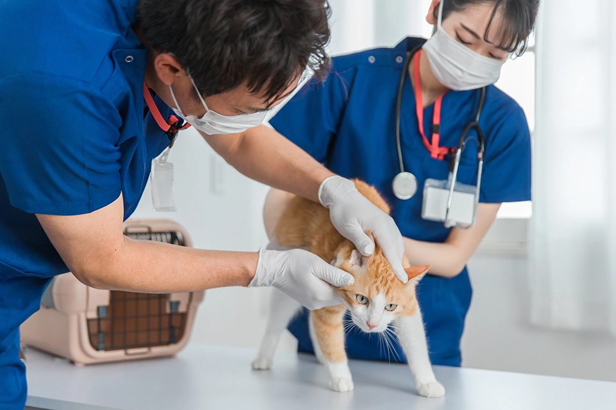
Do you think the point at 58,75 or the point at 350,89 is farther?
the point at 350,89

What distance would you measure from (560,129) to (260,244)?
142 centimetres

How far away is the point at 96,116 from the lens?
26.9 inches

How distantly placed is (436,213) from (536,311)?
3.16 ft

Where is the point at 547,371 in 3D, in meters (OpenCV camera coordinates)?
(0.94, 0.66, 2.10)

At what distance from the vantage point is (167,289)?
0.84 meters

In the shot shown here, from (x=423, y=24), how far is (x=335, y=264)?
1319 millimetres

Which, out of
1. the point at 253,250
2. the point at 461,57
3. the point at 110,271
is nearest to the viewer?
the point at 110,271

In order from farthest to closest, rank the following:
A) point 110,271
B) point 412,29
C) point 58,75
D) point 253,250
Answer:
point 253,250
point 412,29
point 110,271
point 58,75

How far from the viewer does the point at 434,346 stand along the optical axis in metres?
1.40

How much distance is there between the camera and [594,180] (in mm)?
1933

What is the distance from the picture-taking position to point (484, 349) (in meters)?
2.23

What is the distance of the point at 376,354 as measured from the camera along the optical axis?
1.38 meters

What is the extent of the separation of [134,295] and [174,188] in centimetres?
117

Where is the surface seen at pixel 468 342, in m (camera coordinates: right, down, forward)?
(0.68, 0.59, 2.26)

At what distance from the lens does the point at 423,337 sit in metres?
1.15

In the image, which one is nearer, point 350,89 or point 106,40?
point 106,40

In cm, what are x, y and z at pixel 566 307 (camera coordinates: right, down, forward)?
(96, 38, 198)

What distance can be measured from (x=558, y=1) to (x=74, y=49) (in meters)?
1.81

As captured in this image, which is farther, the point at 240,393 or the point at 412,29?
the point at 412,29

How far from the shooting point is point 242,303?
107 inches

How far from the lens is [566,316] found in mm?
1980

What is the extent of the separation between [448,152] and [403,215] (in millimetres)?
200
